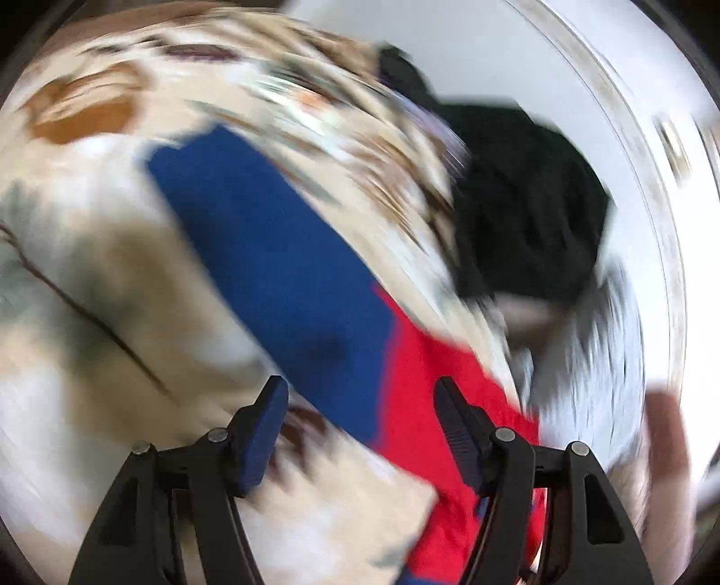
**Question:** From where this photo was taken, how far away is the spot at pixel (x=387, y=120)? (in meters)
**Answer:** I'd say 0.352 meters.

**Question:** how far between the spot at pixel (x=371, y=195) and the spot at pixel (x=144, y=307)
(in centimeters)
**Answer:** Roughly 26.5 centimeters.

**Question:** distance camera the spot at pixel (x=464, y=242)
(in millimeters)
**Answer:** Close to 395 millimeters.

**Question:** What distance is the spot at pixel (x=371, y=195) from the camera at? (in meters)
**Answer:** It's 0.306 meters away.

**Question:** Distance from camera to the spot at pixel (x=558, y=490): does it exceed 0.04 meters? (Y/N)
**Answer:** Y

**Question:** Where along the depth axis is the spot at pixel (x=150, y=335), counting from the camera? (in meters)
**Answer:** About 0.116 meters.

